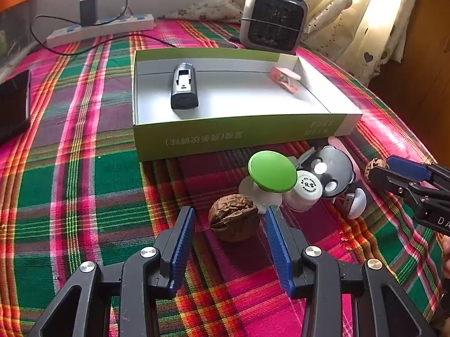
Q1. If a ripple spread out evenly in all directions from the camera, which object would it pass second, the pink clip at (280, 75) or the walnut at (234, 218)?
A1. The pink clip

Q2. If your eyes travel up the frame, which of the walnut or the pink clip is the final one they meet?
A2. The pink clip

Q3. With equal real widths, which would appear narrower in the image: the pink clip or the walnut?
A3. The pink clip

